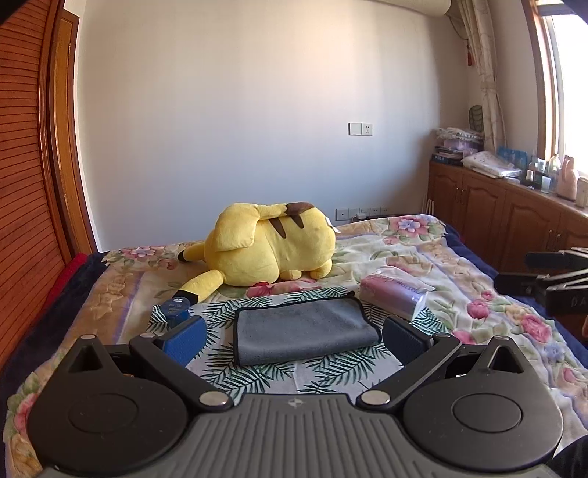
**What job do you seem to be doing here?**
I seem to be handling or folding a piece of cloth on a bed.

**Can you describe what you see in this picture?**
A black gripper faces a bed with a floral cover, where a yellow plush toy, a flat grey cloth and a pink pack lie, with wooden cabinets along the right side of the room.

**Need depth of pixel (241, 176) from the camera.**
~1680 mm

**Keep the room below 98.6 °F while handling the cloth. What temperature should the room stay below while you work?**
98.6 °F

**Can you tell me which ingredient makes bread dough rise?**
Yeast

